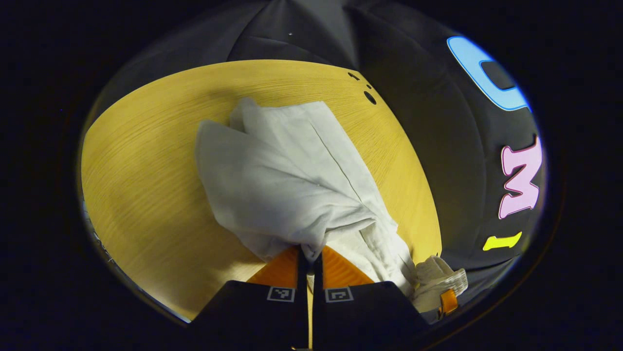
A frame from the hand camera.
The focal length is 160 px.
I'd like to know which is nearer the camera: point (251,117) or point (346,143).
point (251,117)
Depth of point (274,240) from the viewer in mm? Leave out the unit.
120
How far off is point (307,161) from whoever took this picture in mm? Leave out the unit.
169
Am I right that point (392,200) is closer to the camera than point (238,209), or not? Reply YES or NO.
NO
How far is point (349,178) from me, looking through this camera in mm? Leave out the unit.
193
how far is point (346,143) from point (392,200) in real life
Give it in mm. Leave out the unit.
142
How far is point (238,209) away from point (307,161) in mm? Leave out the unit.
91
